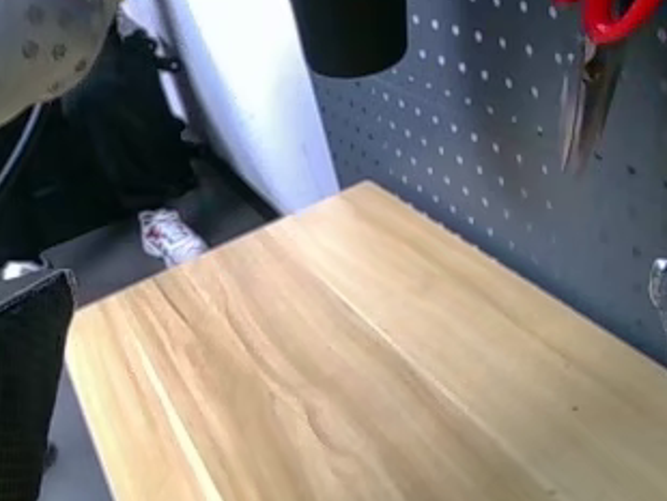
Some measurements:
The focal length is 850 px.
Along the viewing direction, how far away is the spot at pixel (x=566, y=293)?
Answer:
Maybe 54.7 centimeters.
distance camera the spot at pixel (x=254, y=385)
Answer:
It's 54.0 centimeters away.
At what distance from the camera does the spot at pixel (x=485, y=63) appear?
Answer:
Close to 51.5 centimeters.
